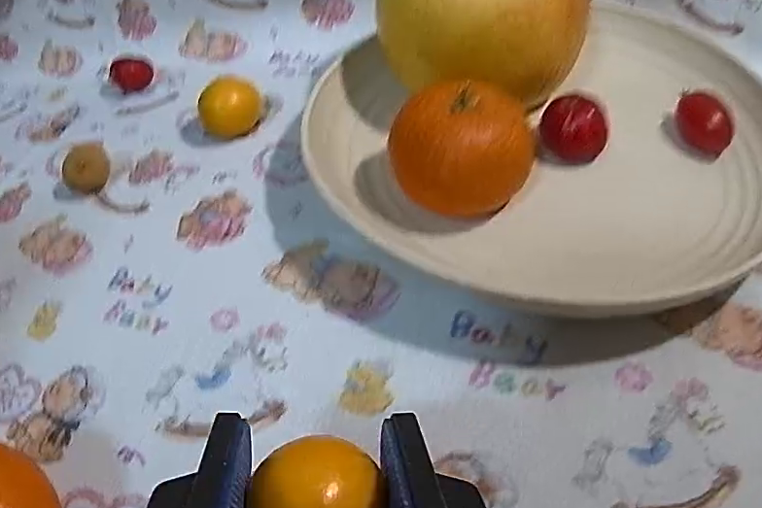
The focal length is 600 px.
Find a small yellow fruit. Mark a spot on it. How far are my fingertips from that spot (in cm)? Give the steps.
Where the fingertips would meet: at (320, 440), depth ≈ 12.9 cm
Small yellow fruit: at (230, 105), depth ≈ 25.9 cm
Ahead = object depth - fingertip depth = 25.9 - 12.9 = 13.0 cm
Right of the fingertips ≈ -3.9 cm
Down from the fingertips ≈ -11.4 cm
Distance = √(ahead² + right² + down²) = √(13.0² + (-3.9)² + (-11.4)²) = 17.7 cm
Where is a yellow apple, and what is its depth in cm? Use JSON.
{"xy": [483, 6], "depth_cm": 18.6}
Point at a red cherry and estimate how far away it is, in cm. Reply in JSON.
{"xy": [131, 74], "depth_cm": 32.1}
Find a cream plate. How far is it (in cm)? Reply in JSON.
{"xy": [695, 244], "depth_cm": 17.2}
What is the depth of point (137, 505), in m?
0.160
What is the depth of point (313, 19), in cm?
31.8
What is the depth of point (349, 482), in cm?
10.6
